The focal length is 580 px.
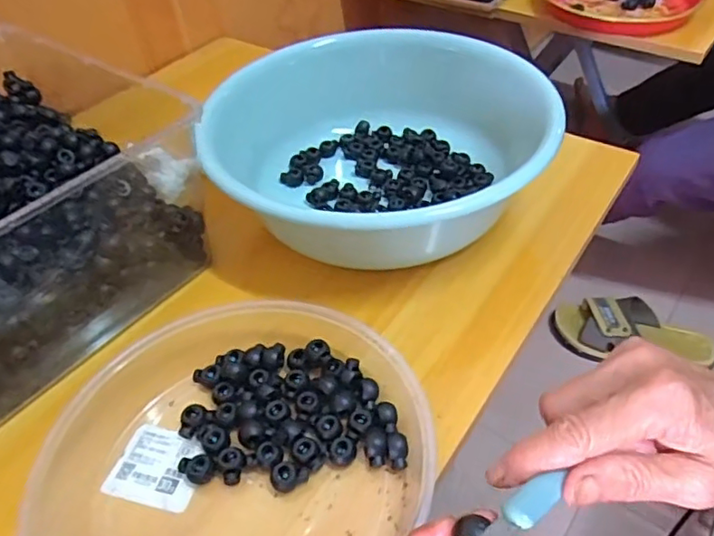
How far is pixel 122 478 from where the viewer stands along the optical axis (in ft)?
1.259

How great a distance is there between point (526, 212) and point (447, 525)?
0.389 metres

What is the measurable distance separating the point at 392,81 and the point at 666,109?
1141 mm

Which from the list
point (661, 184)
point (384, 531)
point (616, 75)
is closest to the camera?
point (384, 531)

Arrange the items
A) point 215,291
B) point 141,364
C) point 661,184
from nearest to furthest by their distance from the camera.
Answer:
point 141,364 < point 215,291 < point 661,184

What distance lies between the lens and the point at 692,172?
2.826 feet

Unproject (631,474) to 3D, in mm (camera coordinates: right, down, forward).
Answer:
(112, 84, 232)

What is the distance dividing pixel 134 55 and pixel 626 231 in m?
0.992

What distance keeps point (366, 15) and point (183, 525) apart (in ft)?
2.941

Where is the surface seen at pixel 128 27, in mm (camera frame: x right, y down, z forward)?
(-284, -300, 744)

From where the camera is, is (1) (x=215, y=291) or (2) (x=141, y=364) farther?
(1) (x=215, y=291)

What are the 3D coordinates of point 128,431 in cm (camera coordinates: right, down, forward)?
(-15.5, 11.2, 40.7)

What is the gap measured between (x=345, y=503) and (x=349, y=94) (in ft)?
1.361

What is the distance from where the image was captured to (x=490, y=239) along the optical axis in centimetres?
52.8

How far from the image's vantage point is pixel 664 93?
4.608 feet

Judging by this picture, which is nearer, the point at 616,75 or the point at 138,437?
the point at 138,437

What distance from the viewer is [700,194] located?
34.98 inches

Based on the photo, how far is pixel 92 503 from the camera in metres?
0.371

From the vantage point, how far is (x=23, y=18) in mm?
652

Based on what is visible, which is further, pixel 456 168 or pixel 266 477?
pixel 456 168

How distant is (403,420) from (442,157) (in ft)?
0.980

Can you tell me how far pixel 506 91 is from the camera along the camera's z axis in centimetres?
55.6

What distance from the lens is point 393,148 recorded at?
600 mm
